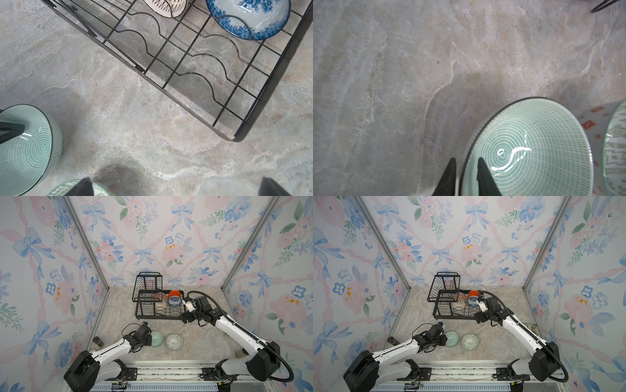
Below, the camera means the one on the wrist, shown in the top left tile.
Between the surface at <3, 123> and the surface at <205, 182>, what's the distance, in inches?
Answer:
11.6 inches.
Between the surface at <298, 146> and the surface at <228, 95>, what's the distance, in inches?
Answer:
4.6 inches.
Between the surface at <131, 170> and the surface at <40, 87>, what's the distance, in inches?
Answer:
8.5 inches.
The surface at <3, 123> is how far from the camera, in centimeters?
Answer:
27.6 centimeters.
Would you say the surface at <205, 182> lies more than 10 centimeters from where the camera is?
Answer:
Yes.
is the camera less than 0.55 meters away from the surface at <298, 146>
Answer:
Yes.
